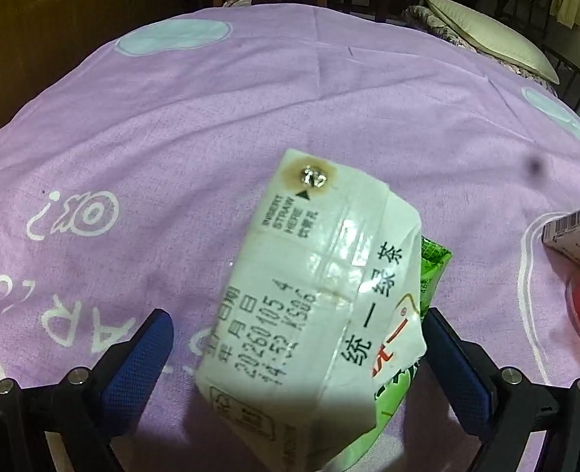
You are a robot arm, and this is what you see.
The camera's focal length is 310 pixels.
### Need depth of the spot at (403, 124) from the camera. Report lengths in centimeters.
It's about 20.0 centimeters away.

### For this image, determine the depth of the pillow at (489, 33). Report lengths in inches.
32.0 inches.

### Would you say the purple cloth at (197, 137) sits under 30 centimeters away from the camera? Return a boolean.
true

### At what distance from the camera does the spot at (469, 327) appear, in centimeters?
That's 10.9 centimeters.

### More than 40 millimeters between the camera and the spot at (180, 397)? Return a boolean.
true

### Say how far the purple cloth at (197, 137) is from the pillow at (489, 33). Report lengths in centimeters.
About 129.4 centimeters.

